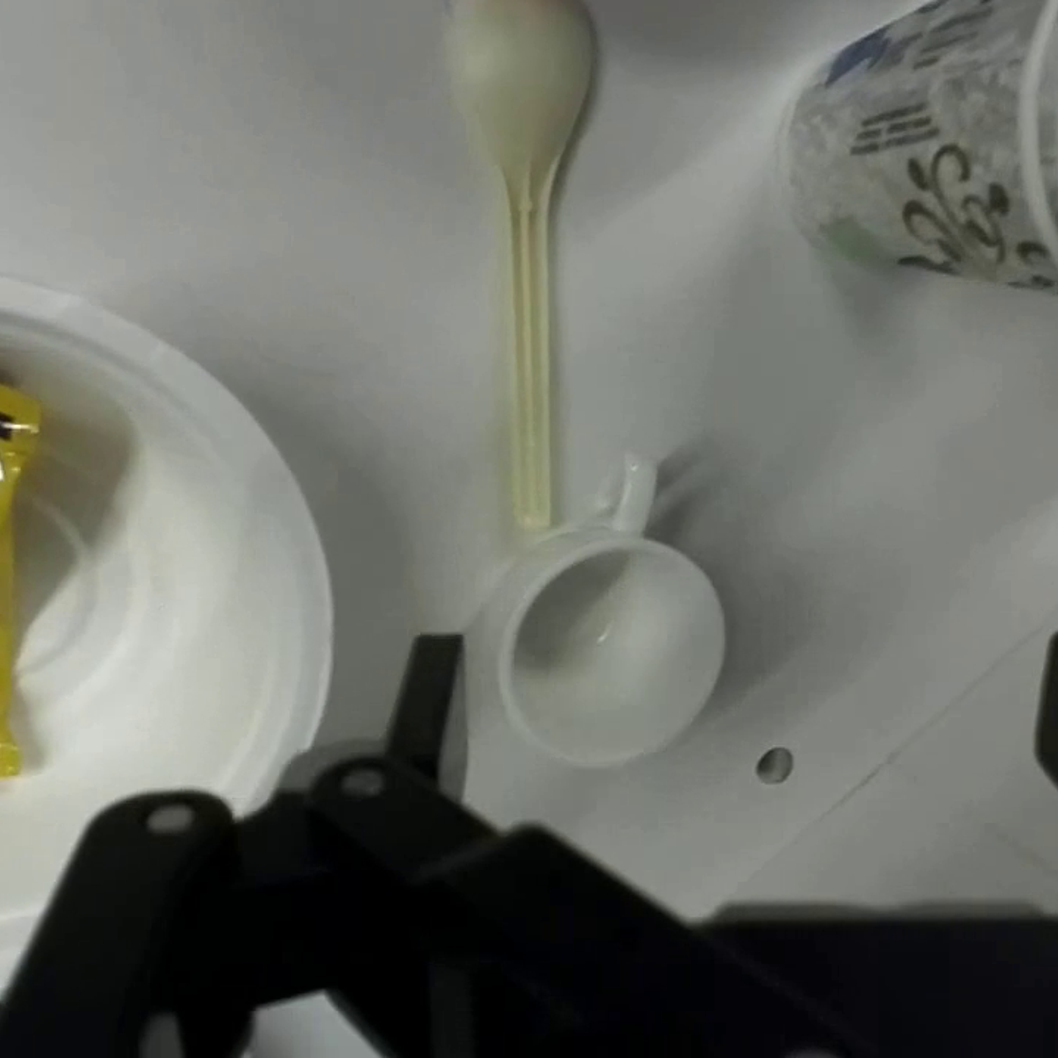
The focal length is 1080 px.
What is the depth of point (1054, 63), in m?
0.198
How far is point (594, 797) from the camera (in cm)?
34.0
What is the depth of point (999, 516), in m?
0.367
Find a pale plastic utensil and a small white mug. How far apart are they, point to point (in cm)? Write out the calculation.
Pale plastic utensil: at (520, 41), depth ≈ 27.2 cm
Small white mug: at (598, 634), depth ≈ 30.9 cm
Offset in the image plane ≈ 15.4 cm
Depth offset = 30.9 - 27.2 = 3.7 cm
Distance = sqrt(offset in the image plane^2 + depth offset^2) = sqrt(15.4^2 + 3.7^2) = 15.8 cm
